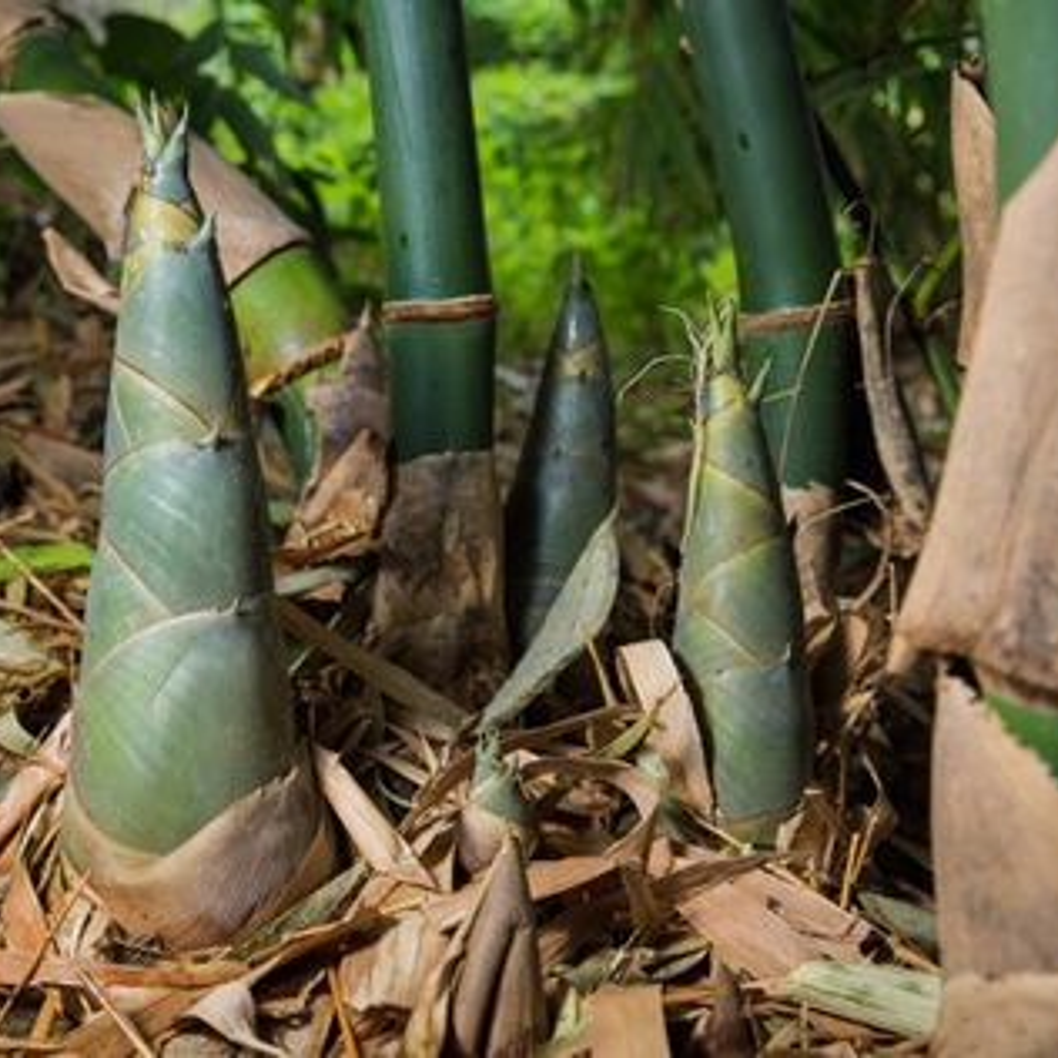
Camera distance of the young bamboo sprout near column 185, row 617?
109.1 cm
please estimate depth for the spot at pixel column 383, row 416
131.7 cm
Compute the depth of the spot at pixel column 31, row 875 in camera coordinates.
119.9 cm
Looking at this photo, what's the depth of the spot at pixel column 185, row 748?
109.9 cm
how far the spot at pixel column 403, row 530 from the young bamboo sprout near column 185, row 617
25.5 cm
